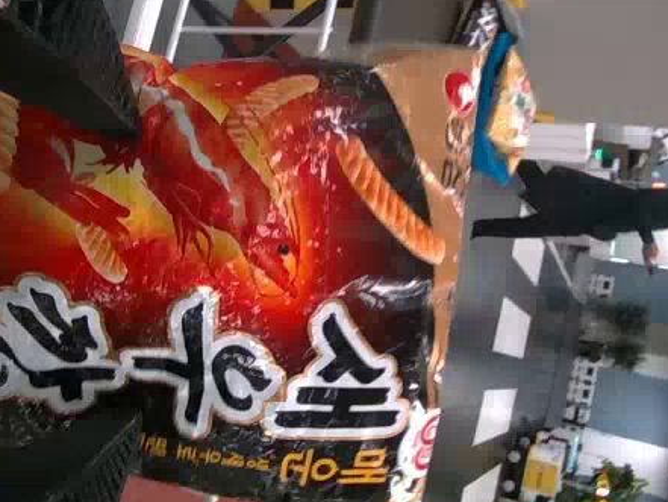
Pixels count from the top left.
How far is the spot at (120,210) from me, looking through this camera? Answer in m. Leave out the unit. 0.165
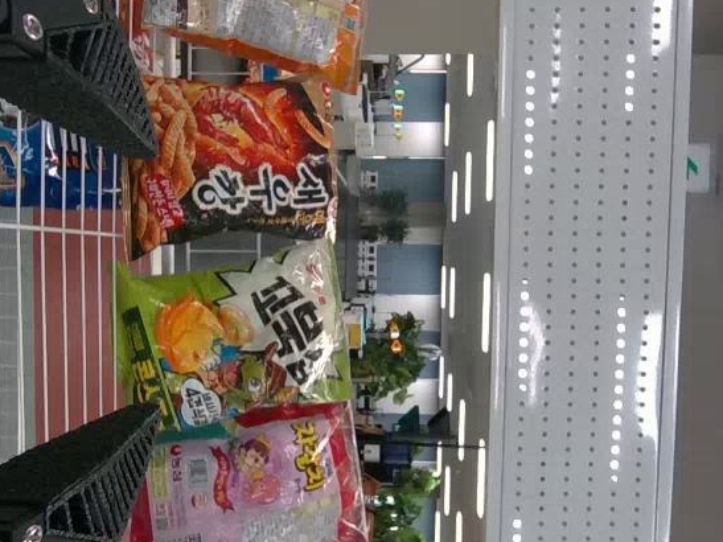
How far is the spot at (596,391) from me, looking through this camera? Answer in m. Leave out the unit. 0.520
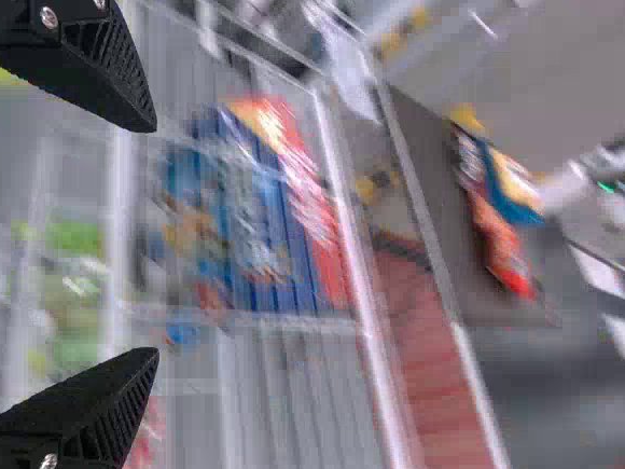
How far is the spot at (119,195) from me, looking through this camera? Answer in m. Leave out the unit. 0.307
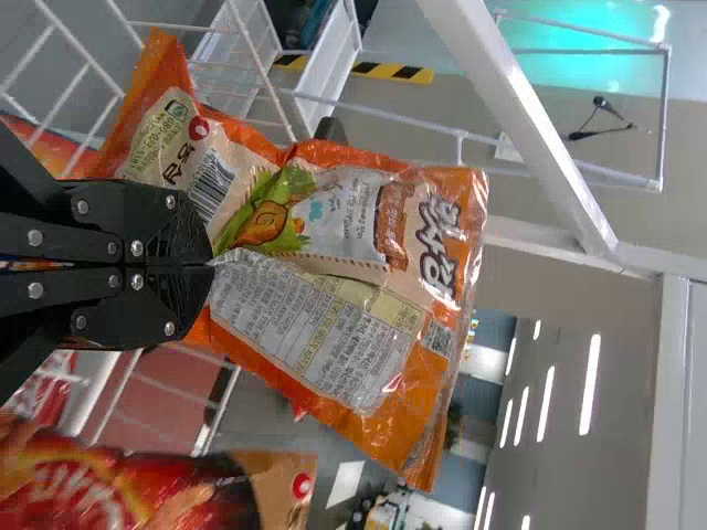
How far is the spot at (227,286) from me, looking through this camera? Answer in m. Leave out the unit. 0.171
